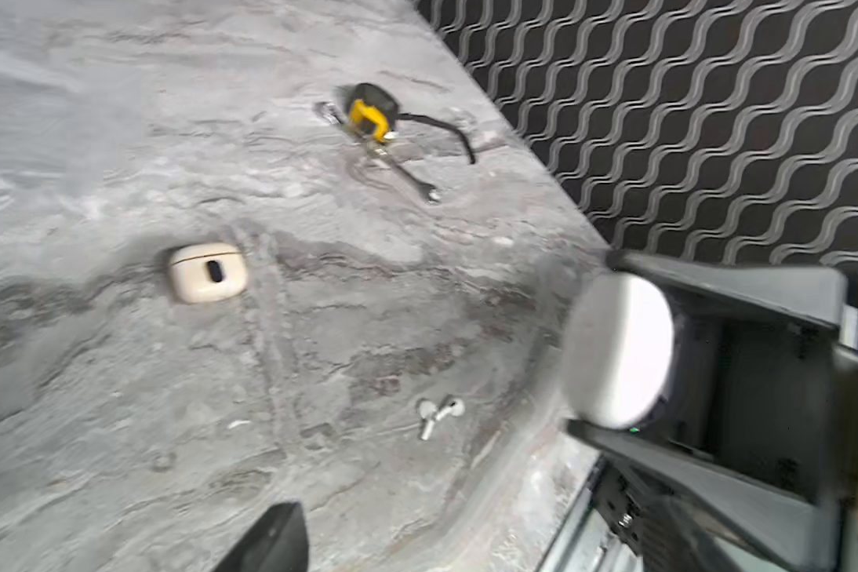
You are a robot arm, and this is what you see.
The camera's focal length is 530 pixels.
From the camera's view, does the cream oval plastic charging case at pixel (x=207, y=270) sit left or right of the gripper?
left
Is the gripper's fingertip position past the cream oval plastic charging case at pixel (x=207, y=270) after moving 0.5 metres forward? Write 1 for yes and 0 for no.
1
